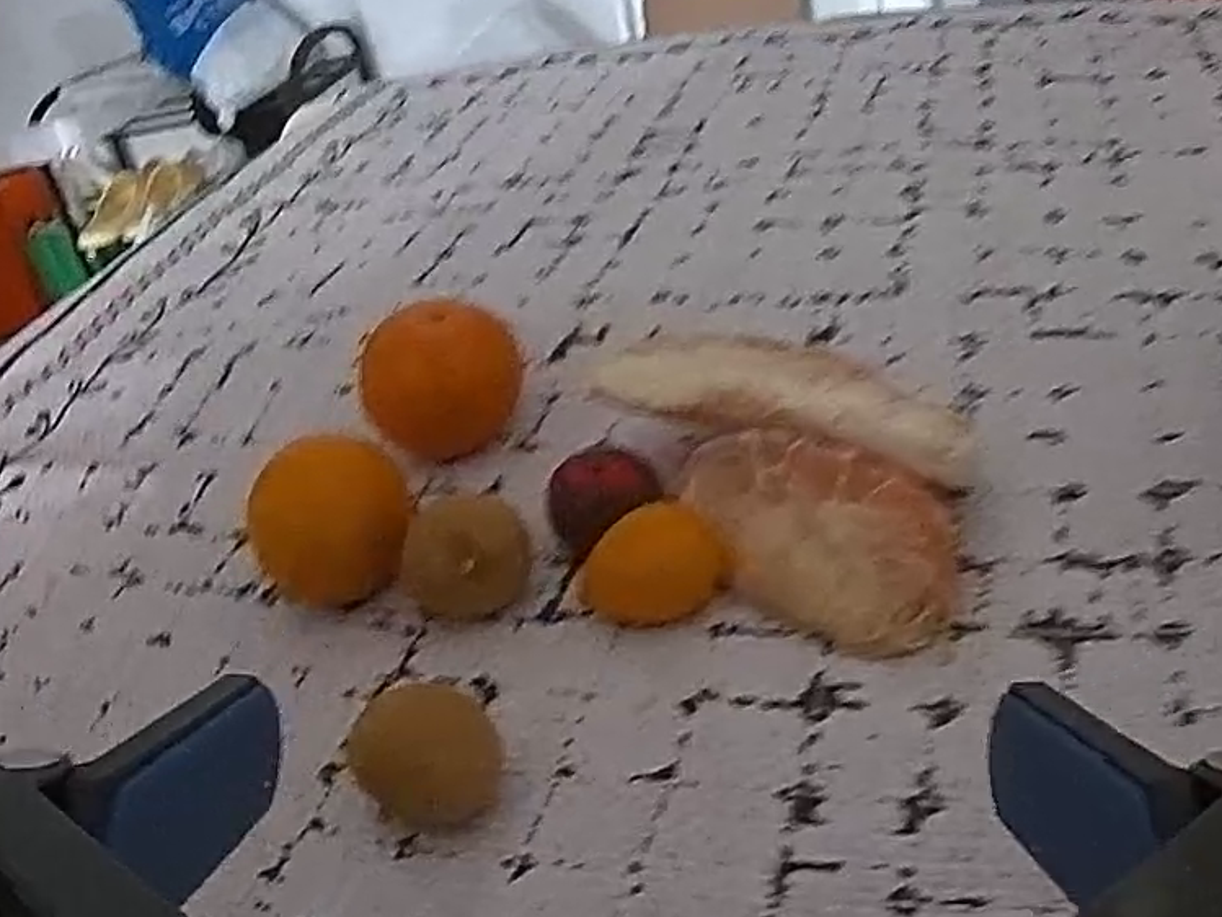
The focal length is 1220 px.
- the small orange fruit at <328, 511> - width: 0.036 m
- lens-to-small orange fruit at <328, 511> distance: 0.252 m
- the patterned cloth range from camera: 0.343 m
